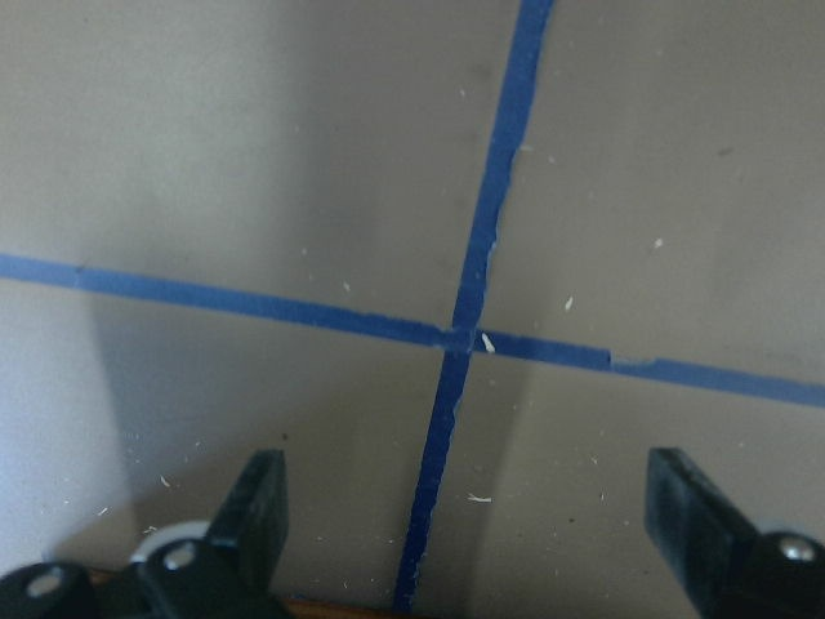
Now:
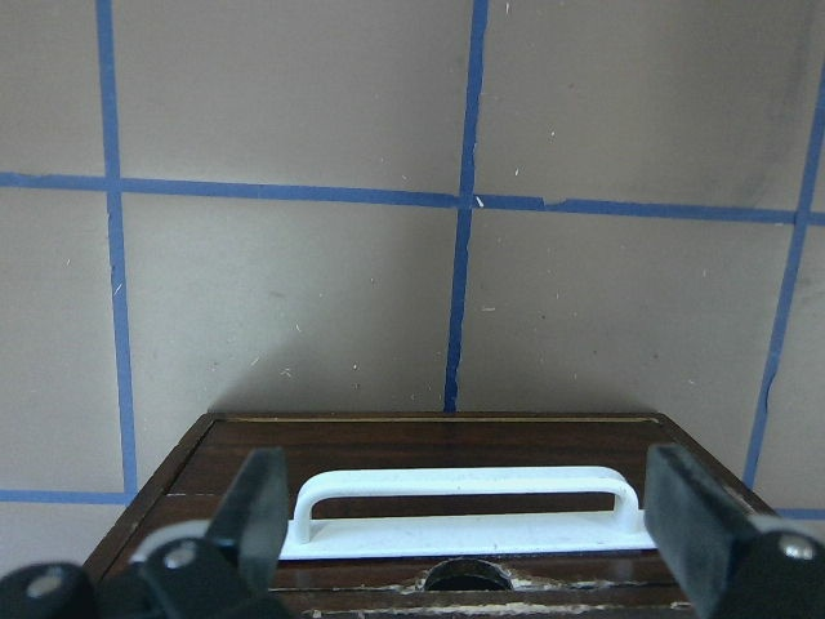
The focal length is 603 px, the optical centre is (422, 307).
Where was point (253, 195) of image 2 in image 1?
[68, 281]
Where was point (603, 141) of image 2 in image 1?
[759, 269]
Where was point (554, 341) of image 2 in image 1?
[583, 552]
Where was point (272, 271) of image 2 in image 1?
[116, 400]
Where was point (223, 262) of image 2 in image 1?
[32, 376]
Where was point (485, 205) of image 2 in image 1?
[497, 350]
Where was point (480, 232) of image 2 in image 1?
[481, 391]
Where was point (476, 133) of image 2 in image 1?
[498, 224]
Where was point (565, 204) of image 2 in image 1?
[650, 367]
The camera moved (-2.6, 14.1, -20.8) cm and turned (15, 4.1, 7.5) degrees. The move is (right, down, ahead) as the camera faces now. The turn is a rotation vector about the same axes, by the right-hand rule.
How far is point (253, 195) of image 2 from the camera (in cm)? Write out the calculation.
Same point in image 1: (68, 281)
Lens distortion: small
With the camera's turn undone = (68, 281) rotated by (-15, -4.1, -7.5) degrees = (4, 497)
Shift in y = 497 - 195 = 302 px
Pixels from centre = 497 - 307 = 190 px
Depth = (focal length * move down - pixels from centre * move ahead) / shift = (603 * 14.1 - 190 * (-20.8)) / 302 = (8502.3 - (-3952)) / 302 = 12454.3 / 302 = 41.2 cm
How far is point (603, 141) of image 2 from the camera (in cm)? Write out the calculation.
Same point in image 1: (759, 269)
Lens distortion: small
With the camera's turn undone = (759, 269) rotated by (-15, -4.1, -7.5) degrees = (710, 386)
Shift in y = 386 - 141 = 245 px
Pixels from centre = 386 - 307 = 79 px
Depth = (focal length * move down - pixels from centre * move ahead) / shift = (603 * 14.1 - 79 * (-20.8)) / 245 = (8502.3 - (-1643.2)) / 245 = 10145.5 / 245 = 41.4 cm
